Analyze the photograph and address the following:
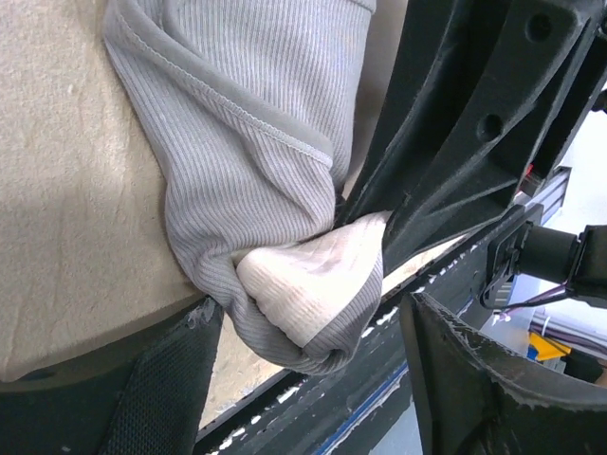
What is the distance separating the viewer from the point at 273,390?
0.204 m

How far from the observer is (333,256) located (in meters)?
0.144

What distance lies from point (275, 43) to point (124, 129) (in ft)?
0.180

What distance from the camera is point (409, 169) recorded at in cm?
16.7

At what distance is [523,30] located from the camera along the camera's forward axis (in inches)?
4.51

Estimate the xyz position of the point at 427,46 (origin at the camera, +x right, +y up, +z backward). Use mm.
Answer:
(44, 64, -141)

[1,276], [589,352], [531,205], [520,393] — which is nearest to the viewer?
[520,393]

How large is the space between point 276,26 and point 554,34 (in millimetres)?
84

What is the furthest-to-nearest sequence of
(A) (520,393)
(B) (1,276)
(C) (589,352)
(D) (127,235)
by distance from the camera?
(C) (589,352)
(D) (127,235)
(B) (1,276)
(A) (520,393)

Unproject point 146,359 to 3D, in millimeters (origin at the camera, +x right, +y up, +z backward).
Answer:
(-33, -28, -88)

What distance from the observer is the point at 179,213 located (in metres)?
0.131

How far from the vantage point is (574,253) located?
427mm

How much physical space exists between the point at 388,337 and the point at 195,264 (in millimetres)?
186

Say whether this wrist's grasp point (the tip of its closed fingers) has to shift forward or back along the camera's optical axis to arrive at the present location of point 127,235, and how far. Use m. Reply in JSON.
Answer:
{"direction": "back", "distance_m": 0.019}

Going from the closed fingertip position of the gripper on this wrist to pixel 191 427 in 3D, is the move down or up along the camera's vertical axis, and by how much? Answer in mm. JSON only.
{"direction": "down", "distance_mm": 28}

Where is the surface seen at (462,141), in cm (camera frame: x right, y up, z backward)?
(5.6, 3.0, -13.8)

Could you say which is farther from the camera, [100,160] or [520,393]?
[100,160]

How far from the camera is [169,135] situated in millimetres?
123

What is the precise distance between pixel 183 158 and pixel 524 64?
0.106m

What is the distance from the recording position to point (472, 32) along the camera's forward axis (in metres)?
0.142

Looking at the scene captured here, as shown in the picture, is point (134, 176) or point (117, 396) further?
point (134, 176)

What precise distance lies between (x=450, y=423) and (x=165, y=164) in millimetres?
106

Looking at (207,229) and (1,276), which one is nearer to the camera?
(1,276)

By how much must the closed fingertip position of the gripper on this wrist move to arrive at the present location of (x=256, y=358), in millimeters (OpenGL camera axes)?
(-28, -34, -42)

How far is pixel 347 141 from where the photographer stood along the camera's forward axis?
163 mm

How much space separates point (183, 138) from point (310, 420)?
0.180 m

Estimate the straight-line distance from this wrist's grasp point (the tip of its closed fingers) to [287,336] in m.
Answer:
0.019
